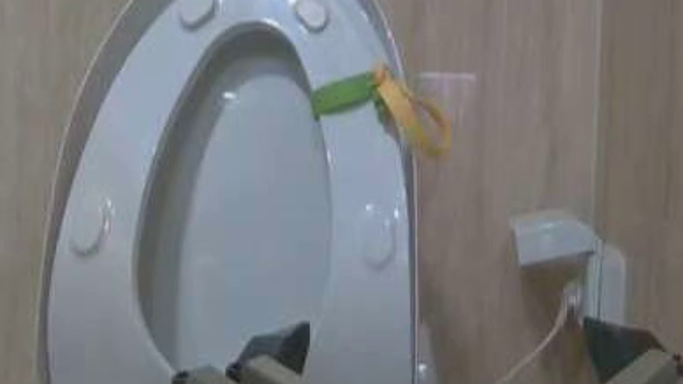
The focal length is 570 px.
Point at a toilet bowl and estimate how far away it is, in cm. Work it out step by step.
Position in the image: (220, 215)
Endpoints: (45, 254), (413, 240)
Size in the image = sqrt((413 - 45)^2 + (254 - 240)^2) = 368 px
Physical size: about 37.6 cm
Distance = focal length * physical size / size in the image = 570 * 37.6 / 368 = 58.2 cm
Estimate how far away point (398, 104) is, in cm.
58.7
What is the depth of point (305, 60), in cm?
62.9
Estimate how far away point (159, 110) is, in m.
0.614
